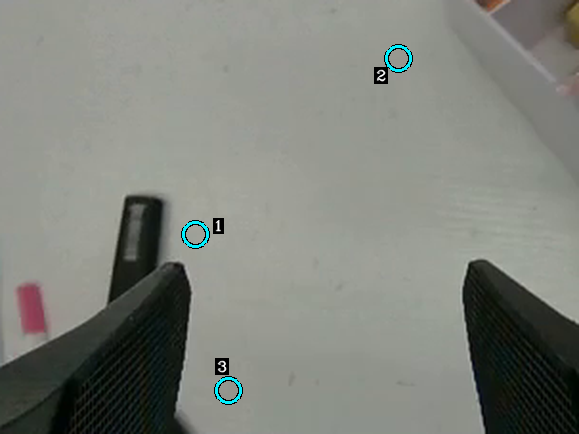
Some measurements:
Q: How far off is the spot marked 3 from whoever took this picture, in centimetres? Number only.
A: 43.1
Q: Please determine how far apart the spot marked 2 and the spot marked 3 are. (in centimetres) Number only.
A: 21.2
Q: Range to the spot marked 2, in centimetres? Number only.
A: 42.6
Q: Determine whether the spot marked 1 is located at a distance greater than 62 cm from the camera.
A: no
